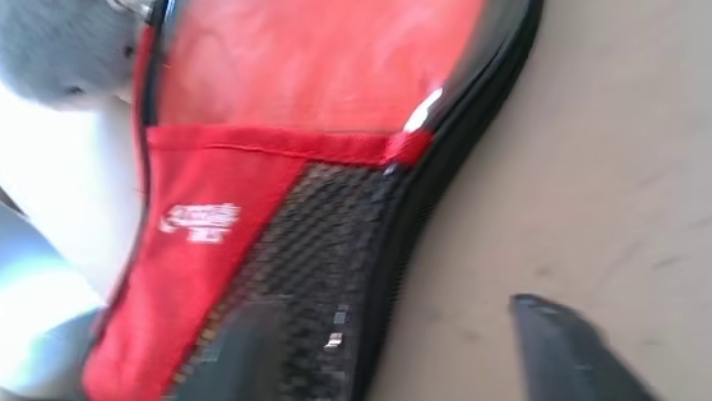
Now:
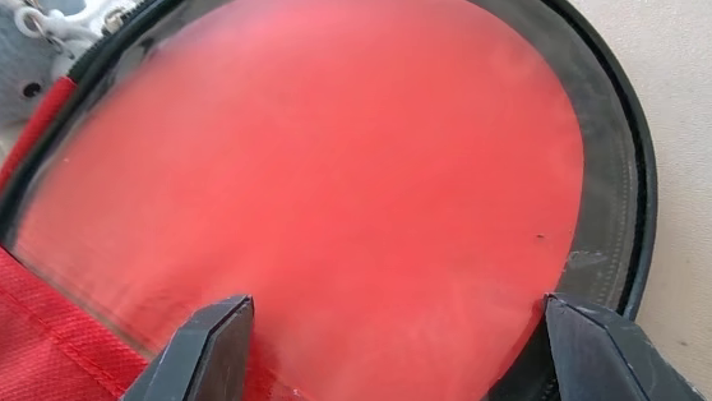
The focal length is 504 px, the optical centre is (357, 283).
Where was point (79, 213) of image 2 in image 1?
[191, 115]
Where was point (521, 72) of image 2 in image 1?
out of view
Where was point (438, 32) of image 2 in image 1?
out of view
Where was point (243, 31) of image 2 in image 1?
out of view
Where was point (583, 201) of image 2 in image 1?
out of view
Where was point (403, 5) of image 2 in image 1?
out of view
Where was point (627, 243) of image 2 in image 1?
out of view
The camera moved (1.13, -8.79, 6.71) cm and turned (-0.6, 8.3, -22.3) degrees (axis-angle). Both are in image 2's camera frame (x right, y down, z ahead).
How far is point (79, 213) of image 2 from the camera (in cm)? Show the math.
Same point in image 1: (191, 115)
Lens distortion: small
With the camera's turn undone = (191, 115) rotated by (0.6, -8.3, 22.3) degrees = (190, 33)
Parallax in y = 33 - 213 = -180 px
Pixels from centre = 33 - 283 = -250 px
Depth = (focal length * move down - pixels from centre * move ahead) / parallax = (504 * (-8.79) - (-250) * 6.71) / (-180) = (-4430.16 - (-1677.5)) / (-180) = -2752.66 / (-180) = 15.3 cm
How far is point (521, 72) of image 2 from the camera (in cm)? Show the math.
Same point in image 1: out of view, so can't triangulate
Estimated depth ~ 15.4 cm
